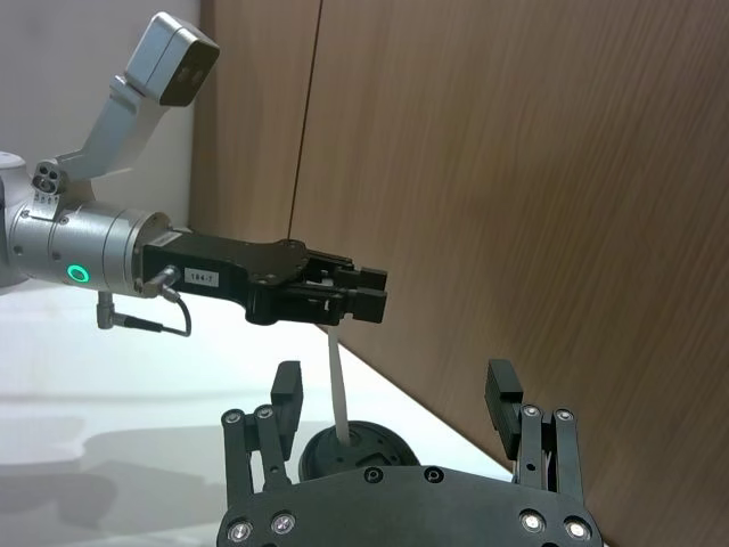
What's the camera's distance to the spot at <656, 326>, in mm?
363 mm

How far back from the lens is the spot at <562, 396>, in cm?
43 cm

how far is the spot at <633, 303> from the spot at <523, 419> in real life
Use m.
0.29 m

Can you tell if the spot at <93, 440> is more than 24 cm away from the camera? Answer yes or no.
yes

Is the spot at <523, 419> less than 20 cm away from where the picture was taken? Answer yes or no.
yes

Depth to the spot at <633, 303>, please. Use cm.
37 cm

